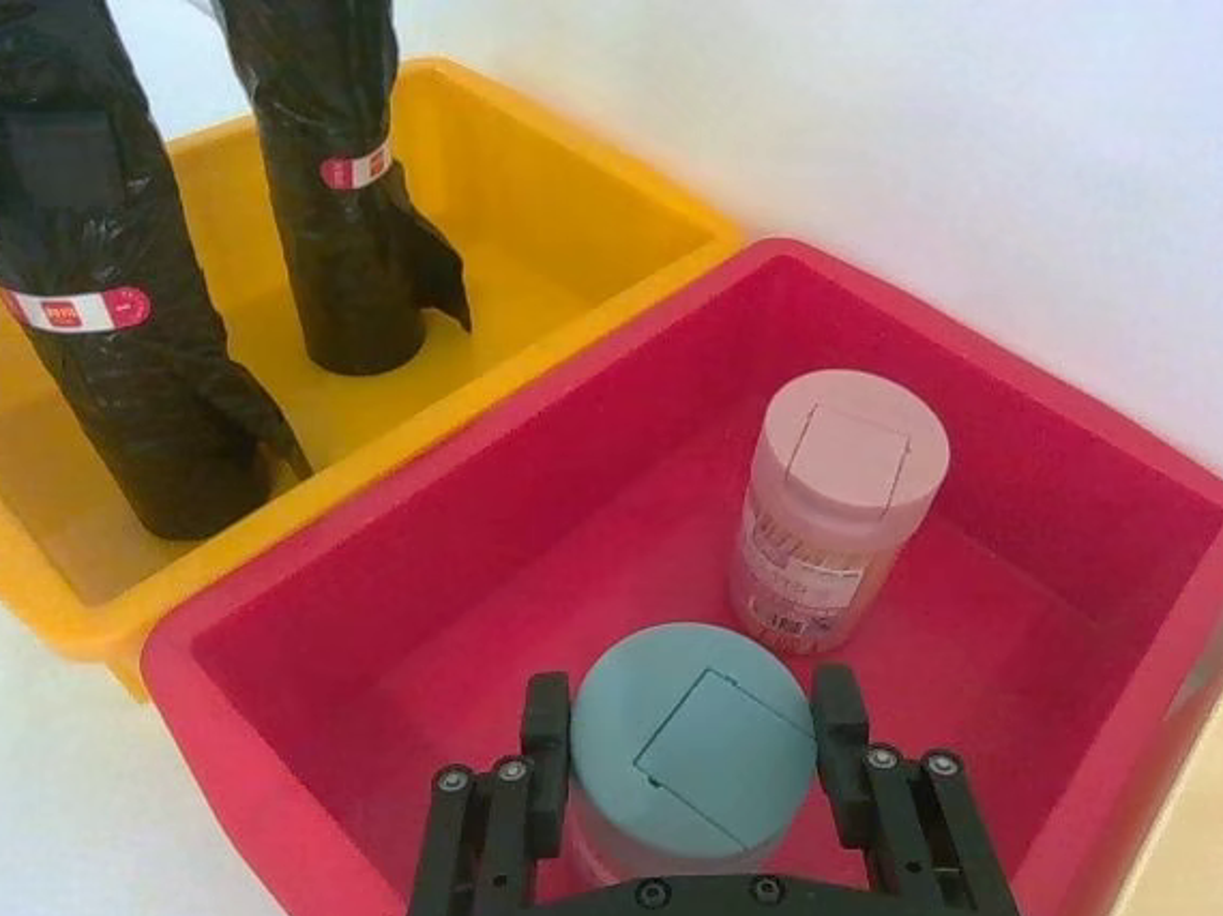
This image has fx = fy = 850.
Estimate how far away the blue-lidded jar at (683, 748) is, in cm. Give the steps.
Actual span ≈ 4.5 cm
Edges: (571, 748), (816, 748)
Span in the image = 816 - 571 = 245 px
Depth = focal length * actual span / span in the image = 850 * 4.5 / 245 = 15.6 cm
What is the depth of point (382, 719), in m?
0.244
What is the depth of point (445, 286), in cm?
32.5
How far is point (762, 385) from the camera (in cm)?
32.6
